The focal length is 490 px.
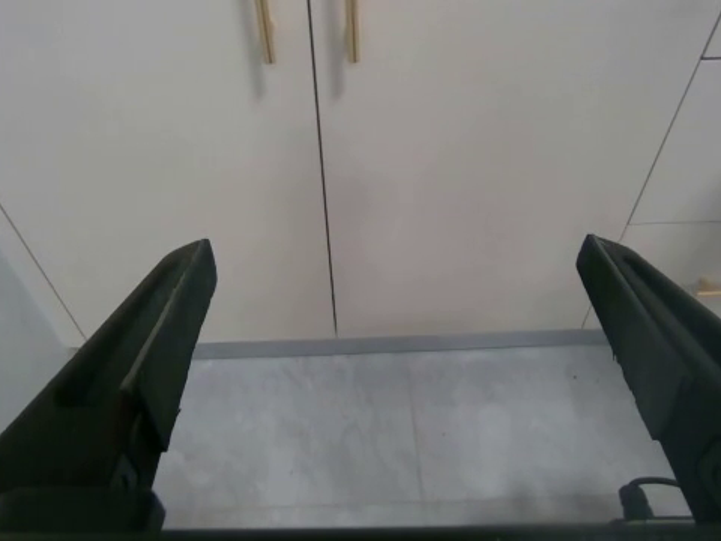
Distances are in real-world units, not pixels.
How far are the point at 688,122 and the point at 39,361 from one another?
3.080 ft

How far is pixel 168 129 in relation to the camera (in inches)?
21.50

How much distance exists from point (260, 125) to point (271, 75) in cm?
5.9

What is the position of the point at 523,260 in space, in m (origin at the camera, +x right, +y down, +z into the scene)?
(0.243, -0.014, 0.726)

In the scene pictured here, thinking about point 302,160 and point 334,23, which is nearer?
point 334,23

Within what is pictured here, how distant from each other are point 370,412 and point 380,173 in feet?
1.50

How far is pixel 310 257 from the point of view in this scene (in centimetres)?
70.0

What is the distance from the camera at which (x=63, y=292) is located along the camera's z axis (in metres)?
0.71

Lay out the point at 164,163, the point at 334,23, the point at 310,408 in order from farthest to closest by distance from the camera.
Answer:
the point at 310,408 → the point at 164,163 → the point at 334,23

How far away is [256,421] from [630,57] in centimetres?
76.4

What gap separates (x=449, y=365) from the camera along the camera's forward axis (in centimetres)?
93.0

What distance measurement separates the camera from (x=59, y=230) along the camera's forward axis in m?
0.63

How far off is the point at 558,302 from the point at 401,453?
361 mm

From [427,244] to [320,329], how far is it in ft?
0.81

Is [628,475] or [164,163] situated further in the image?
[628,475]

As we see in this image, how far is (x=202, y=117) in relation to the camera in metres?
0.54

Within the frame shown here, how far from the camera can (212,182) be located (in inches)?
23.57

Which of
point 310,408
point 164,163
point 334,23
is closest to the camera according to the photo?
point 334,23

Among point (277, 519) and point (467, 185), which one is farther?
point (277, 519)

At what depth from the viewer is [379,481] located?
0.78 m

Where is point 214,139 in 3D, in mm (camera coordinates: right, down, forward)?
(-167, -150, 559)

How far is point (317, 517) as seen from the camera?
2.446ft

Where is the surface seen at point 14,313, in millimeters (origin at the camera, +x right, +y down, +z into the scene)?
(-482, 60, 676)
